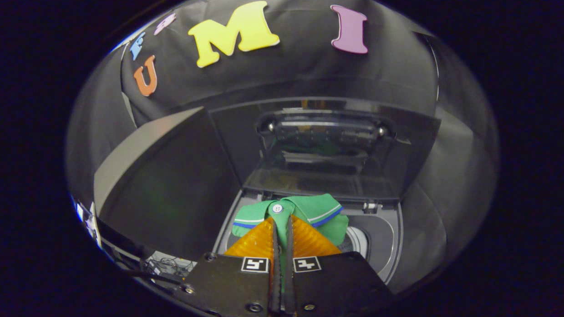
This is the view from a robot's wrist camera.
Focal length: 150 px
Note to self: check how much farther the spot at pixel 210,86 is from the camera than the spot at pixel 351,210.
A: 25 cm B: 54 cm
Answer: A
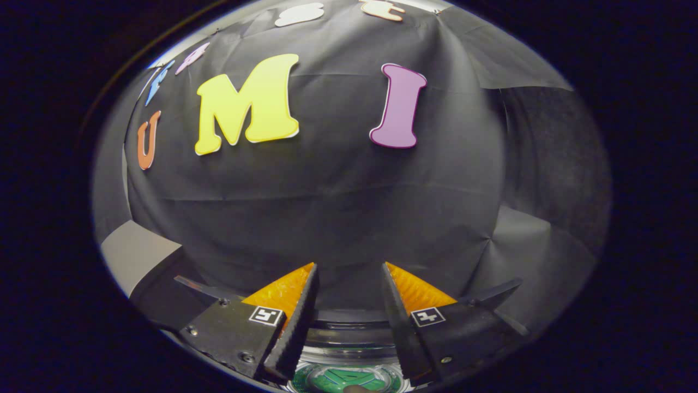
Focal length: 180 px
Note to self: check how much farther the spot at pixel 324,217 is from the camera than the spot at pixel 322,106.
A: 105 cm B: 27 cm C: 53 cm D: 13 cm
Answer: D
